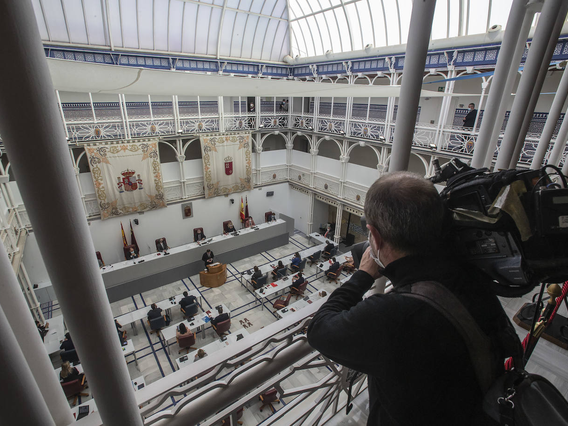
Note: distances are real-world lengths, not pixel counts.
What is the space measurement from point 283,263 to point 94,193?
7.77 metres

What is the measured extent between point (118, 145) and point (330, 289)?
970 cm

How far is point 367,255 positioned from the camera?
5.28ft

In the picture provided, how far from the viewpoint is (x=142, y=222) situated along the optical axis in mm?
13057

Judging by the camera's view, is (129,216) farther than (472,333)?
Yes

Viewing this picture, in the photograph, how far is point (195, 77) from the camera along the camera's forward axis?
252 centimetres

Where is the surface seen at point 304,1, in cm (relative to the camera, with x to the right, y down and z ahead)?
(95, -978, 1420)

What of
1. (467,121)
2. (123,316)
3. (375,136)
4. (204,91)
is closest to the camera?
(204,91)

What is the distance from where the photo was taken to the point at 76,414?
519cm

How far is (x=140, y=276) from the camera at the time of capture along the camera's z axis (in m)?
11.1

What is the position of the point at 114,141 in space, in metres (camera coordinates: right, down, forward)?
(-6.35, -2.68, 11.40)

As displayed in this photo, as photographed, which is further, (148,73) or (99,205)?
(99,205)

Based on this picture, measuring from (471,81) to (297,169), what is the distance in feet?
28.0

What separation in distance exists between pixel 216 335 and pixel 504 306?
25.2 ft

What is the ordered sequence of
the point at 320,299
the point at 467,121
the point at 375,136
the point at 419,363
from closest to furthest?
the point at 419,363, the point at 320,299, the point at 467,121, the point at 375,136

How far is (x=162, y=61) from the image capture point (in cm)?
1295

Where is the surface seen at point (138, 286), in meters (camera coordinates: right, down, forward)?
(-5.27, 2.65, 11.01)

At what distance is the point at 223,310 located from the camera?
9.41 meters

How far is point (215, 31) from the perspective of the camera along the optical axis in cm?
1382

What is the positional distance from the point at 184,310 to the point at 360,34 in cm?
1300

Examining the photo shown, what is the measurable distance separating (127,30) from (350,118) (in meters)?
9.64

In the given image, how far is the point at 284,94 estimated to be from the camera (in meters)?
4.32

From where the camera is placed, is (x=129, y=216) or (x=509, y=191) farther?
(x=129, y=216)
